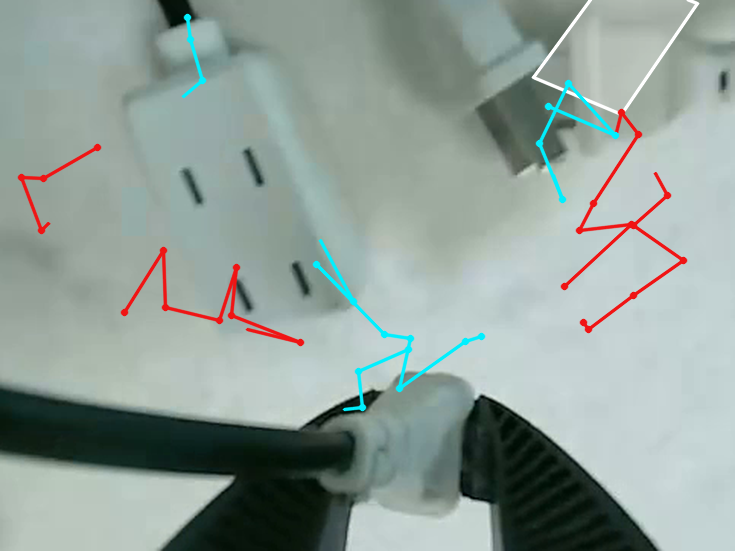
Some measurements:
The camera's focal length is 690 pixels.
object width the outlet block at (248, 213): 27 millimeters.
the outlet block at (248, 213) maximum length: 57 millimeters.
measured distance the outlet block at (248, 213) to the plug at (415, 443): 49 millimeters.
